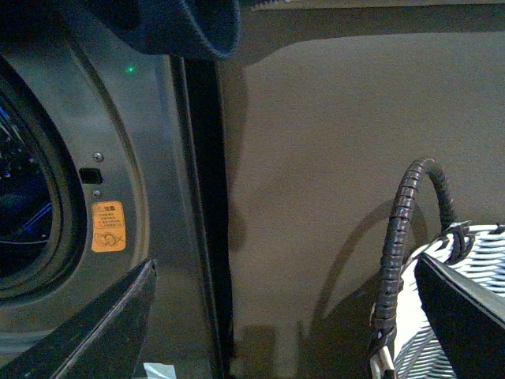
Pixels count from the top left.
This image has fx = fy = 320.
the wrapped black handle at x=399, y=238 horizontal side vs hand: Right
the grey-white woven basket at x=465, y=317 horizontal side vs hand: Right
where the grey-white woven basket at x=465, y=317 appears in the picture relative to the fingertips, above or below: Below
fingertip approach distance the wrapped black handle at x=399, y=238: 5.5 cm
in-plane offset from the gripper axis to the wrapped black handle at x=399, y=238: 6.9 cm right, 3.3 cm down
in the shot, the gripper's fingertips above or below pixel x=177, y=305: Above
